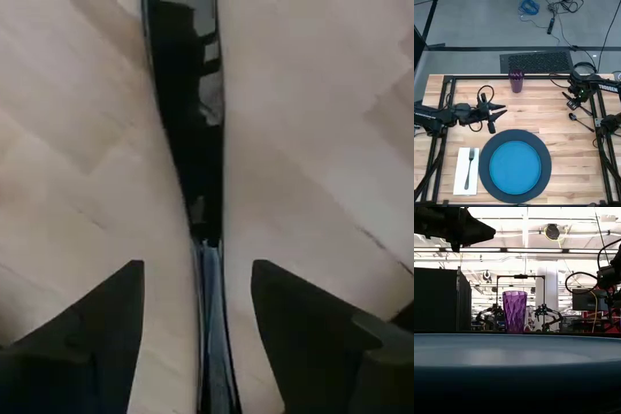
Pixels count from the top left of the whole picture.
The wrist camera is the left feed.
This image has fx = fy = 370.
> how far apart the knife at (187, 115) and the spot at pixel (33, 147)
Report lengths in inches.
1.9 inches.
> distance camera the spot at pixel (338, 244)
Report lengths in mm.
137 millimeters.
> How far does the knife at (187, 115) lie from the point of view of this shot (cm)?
11.2 centimeters.
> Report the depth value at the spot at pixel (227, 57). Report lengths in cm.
10.9 centimeters.
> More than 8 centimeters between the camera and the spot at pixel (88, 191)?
Yes.
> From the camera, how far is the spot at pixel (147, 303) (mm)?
133 millimeters.
